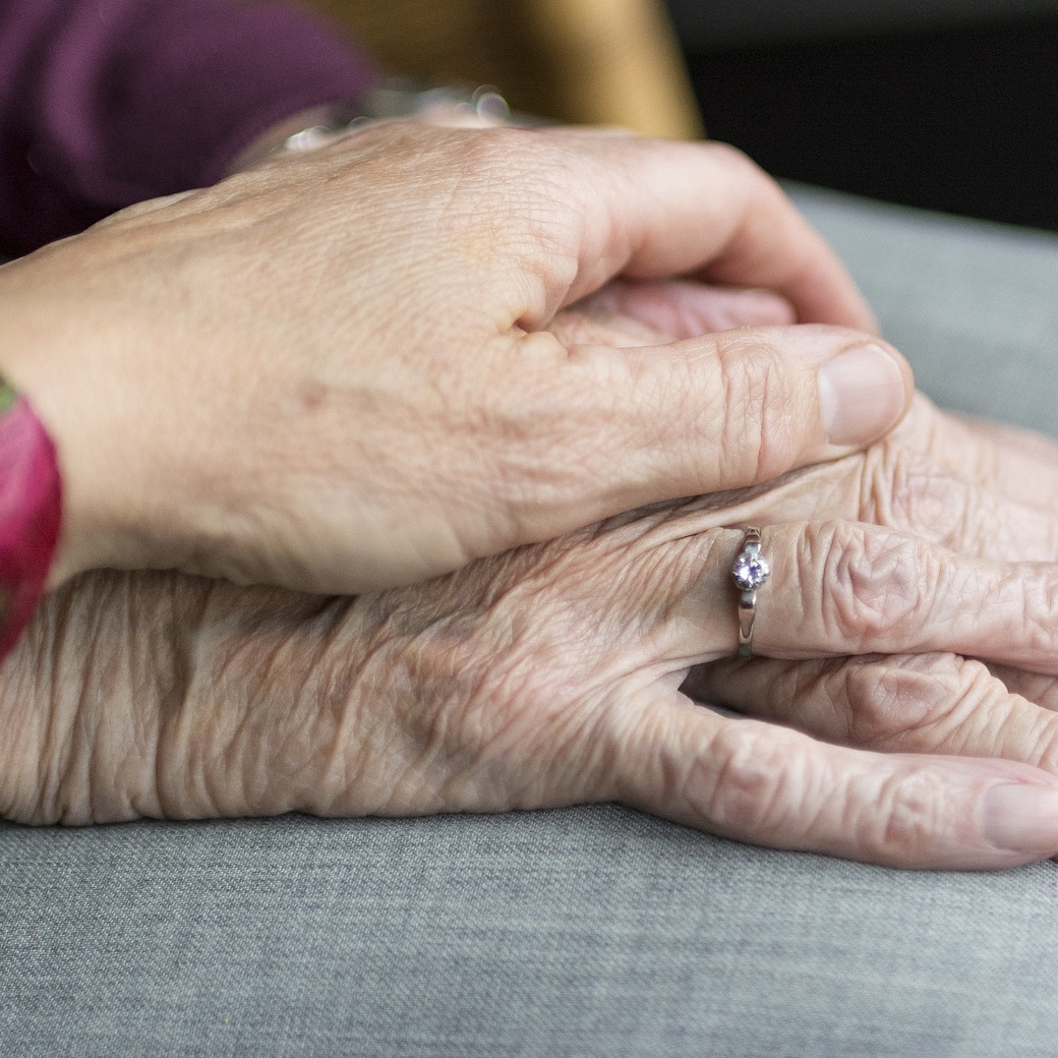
Input: Report the depth value at the silver ring @ [750, 585]. I need it in m.
Output: 0.275
